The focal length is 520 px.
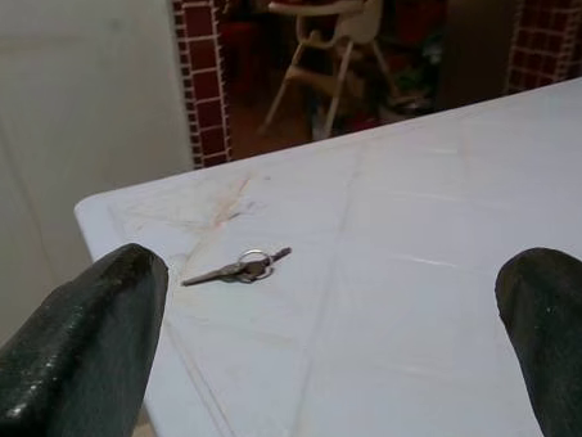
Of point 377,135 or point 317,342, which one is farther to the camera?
point 377,135

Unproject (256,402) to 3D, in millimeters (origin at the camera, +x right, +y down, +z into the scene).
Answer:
(-19, 101, 280)

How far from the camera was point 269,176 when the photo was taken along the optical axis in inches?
21.31

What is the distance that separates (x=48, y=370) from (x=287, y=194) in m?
0.442

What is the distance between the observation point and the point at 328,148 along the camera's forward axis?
60.5 centimetres

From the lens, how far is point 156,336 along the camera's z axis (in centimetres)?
9.9

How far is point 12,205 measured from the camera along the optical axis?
2.863ft

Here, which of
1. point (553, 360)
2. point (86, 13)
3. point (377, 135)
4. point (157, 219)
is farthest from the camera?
point (86, 13)

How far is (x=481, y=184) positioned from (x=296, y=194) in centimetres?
18.1

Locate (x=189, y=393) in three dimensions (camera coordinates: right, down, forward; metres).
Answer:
(-0.057, 0.098, 0.287)

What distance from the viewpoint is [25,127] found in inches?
33.24

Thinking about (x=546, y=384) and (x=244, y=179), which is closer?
(x=546, y=384)

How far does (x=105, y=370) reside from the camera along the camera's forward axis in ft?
0.232

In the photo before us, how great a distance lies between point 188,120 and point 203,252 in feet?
1.803

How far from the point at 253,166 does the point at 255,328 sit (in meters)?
0.265

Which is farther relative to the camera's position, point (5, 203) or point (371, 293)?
point (5, 203)

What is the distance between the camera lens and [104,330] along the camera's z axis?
7.1 centimetres

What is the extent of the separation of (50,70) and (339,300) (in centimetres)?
69.8

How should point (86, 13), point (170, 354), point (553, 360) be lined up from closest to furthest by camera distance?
point (553, 360) < point (170, 354) < point (86, 13)

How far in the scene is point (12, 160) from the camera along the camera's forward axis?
0.852 meters

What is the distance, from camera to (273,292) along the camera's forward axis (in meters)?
0.367

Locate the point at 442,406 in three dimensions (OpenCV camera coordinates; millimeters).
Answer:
(81, 101, 274)

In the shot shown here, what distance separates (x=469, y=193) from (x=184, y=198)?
0.271 meters
